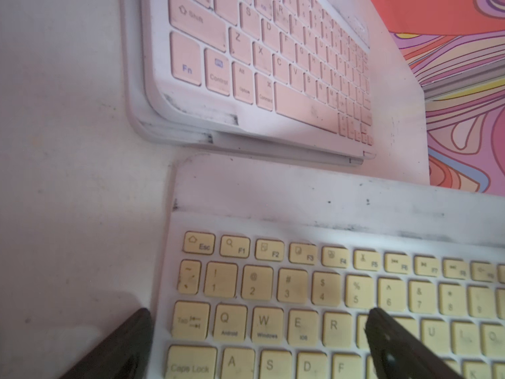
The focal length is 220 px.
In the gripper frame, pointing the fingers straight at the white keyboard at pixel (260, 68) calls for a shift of 0.2 cm to the right and 9.2 cm up.
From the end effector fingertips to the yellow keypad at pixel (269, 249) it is 3.0 cm.
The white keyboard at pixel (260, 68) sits 12.7 cm from the gripper's fingertips.
